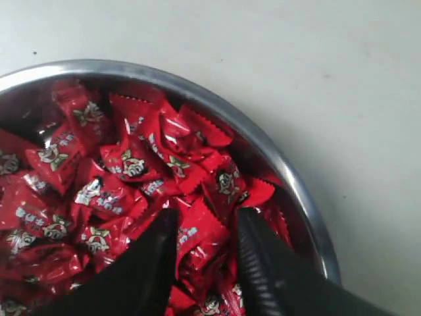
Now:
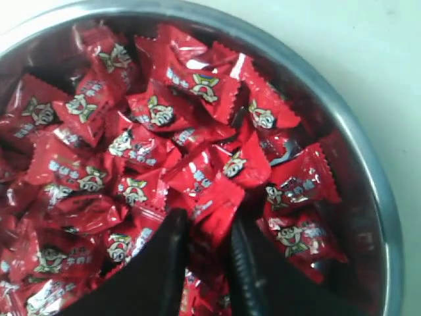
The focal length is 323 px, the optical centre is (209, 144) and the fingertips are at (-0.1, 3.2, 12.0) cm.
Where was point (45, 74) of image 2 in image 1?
[12, 126]
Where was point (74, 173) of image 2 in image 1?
[39, 220]
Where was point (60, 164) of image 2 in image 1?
[27, 211]
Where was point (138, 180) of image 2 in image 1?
[101, 229]
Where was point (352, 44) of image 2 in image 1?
[294, 103]
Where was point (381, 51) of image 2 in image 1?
[318, 109]
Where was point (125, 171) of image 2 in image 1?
[89, 220]
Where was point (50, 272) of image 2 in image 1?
out of view
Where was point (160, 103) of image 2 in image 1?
[133, 156]
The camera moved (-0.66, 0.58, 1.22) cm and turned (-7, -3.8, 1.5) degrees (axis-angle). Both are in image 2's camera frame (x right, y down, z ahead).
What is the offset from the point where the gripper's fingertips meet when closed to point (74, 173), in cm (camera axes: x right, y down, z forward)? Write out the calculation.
Same point in image 1: (39, 220)
Lens distortion: small
Corrected for the turn = (39, 220) rotated by (7, 3.8, -1.5) degrees = (70, 182)
Parallax in y = 182 - 173 = 9 px, too small to triangulate
Estimated depth ≈ 15.5 cm
Right of the camera = (x - centre x) · depth / focal length = (74 - 209) · 15.5 / 323 = -6.5 cm
Down from the camera = (y - centre y) · depth / focal length = (173 - 144) · 15.5 / 323 = 1.4 cm
Offset = (right, down, depth) - fingertips = (-6.5, 1.4, 15.5) - (-0.1, 3.2, 12.0) = (-6.4, -1.8, 3.5) cm
Between the fingers? no
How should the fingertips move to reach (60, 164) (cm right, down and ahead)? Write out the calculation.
Same point in image 1: (27, 211)
Lens distortion: small
Corrected for the turn = (27, 211) rotated by (7, 3.8, -1.5) degrees = (58, 173)
Parallax in y = 173 - 164 = 9 px, too small to triangulate
Estimated depth ≈ 15.2 cm
Right of the camera = (x - centre x) · depth / focal length = (60 - 209) · 15.2 / 323 = -7.0 cm
Down from the camera = (y - centre y) · depth / focal length = (164 - 144) · 15.2 / 323 = 0.9 cm
Offset = (right, down, depth) - fingertips = (-7.0, 0.9, 15.2) - (-0.1, 3.2, 12.0) = (-6.9, -2.3, 3.2) cm
Between the fingers? no
